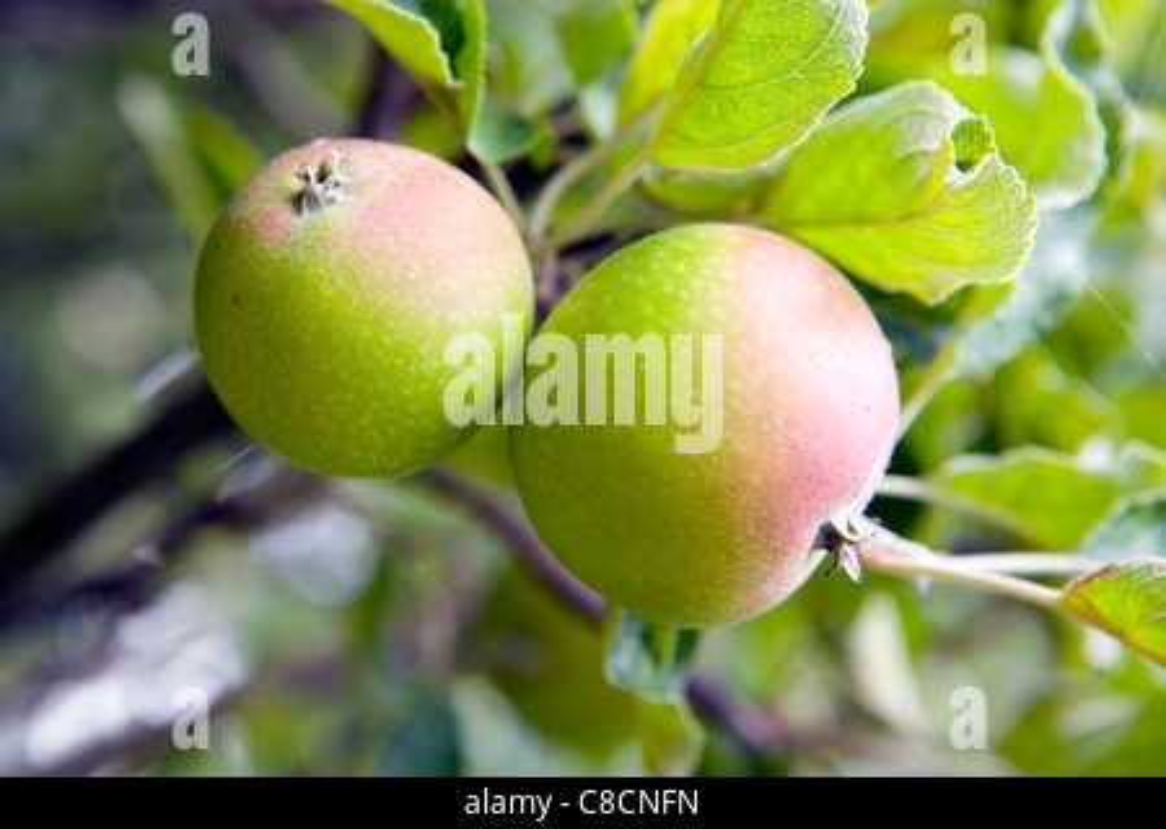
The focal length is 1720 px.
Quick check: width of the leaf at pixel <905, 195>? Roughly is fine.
4 centimetres.
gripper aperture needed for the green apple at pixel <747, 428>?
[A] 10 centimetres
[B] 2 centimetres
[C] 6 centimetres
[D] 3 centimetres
[C]
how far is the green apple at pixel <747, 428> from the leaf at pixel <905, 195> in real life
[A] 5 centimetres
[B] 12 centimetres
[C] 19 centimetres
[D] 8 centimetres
[A]
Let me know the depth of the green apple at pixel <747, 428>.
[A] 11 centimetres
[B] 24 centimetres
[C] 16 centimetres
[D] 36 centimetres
[B]
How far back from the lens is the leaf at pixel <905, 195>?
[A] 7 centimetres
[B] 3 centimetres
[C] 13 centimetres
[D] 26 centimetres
[D]
